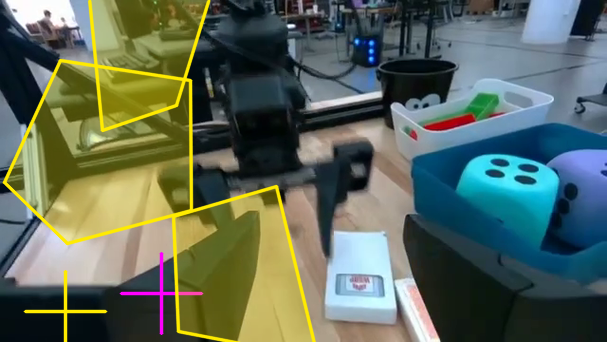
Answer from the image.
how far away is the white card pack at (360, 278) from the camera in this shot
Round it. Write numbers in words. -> Twenty-eight centimetres.
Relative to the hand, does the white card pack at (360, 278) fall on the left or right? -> Right.
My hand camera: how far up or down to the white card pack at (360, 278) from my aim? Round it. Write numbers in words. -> Down fourteen centimetres.
